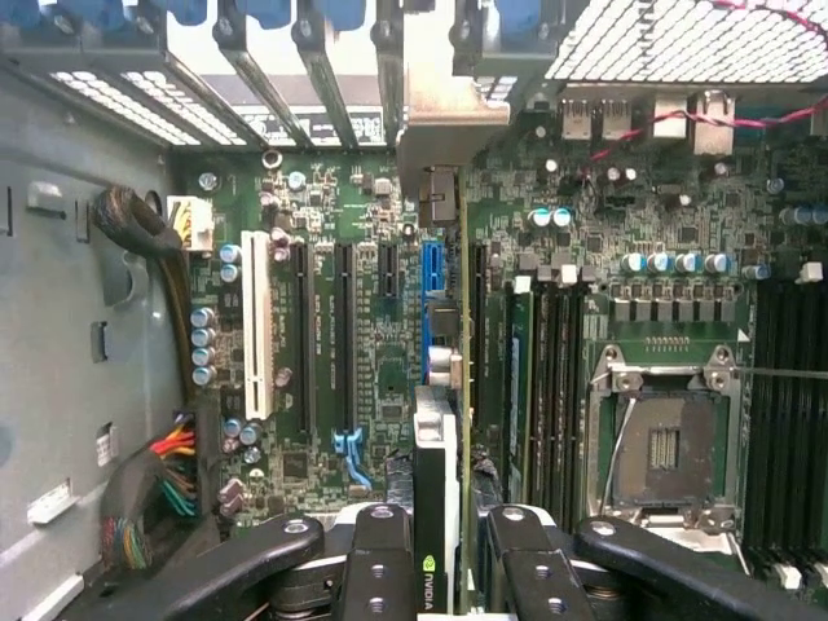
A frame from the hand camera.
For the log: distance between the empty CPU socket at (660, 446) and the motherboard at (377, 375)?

About 14.5 cm.

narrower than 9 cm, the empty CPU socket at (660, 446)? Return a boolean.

True

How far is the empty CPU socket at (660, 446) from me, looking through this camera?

About 25.2 cm.

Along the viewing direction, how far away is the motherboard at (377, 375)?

About 24.8 cm.

